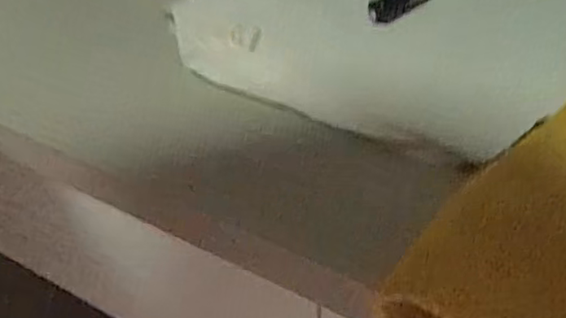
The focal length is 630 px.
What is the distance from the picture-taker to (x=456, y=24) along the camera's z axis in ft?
1.233

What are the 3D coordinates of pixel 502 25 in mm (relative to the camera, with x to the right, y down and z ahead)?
(140, -85, 395)

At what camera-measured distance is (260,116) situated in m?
0.279

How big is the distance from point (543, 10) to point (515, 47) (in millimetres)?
29

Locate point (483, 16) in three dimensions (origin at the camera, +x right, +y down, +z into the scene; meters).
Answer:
(0.123, -0.088, 0.383)

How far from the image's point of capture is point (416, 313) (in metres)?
0.157

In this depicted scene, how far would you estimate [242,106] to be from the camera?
0.286m

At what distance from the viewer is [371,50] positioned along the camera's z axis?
1.280ft

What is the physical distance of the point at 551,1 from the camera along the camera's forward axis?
39.7cm

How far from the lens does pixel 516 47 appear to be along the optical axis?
0.417 metres

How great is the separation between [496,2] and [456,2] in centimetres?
3.5

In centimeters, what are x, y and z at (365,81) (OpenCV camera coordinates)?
(5.4, -5.1, 41.5)

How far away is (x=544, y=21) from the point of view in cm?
41.0

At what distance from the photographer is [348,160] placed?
0.257 metres
